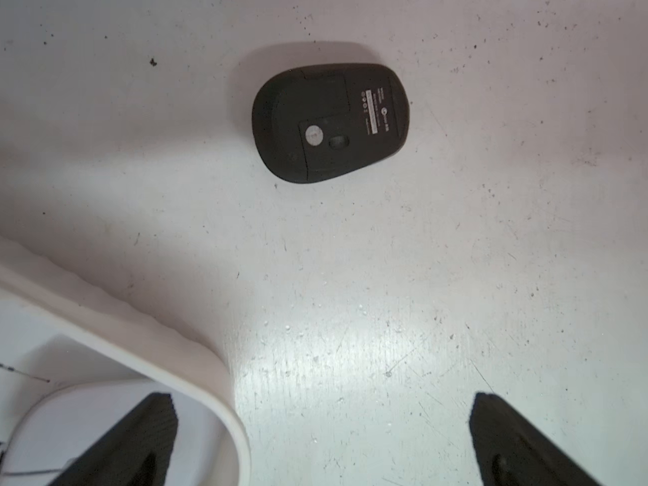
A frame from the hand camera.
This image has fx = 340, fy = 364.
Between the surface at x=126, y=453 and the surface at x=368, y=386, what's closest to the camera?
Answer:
The surface at x=126, y=453
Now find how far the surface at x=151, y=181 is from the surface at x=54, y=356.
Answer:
0.094 m
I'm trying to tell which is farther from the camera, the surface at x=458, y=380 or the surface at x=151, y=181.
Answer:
The surface at x=458, y=380
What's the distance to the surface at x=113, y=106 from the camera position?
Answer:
0.184 m
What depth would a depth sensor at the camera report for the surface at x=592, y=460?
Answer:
0.312 m
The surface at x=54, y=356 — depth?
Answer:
0.156 m
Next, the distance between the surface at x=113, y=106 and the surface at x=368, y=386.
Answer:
0.235 m
